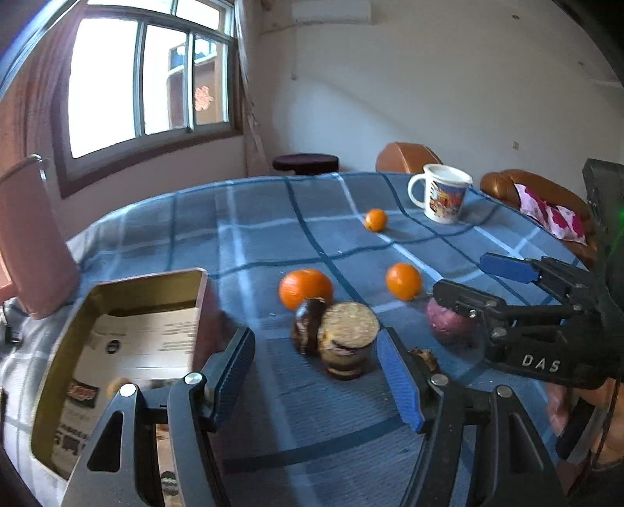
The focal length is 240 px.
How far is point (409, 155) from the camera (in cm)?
122.8
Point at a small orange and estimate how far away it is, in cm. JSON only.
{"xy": [375, 220], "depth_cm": 35.2}
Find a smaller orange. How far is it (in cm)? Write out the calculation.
Location: (404, 280)
Edges: (395, 264), (412, 299)
Apparent size = √((412 - 395)² + (299 - 264)²) = 39 px
Real size ≈ 3.9 cm
Depth = focal length × real size / apparent size = 240 × 3.9 / 39 = 24.0 cm
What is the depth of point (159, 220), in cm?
33.1
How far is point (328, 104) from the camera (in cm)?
203.3
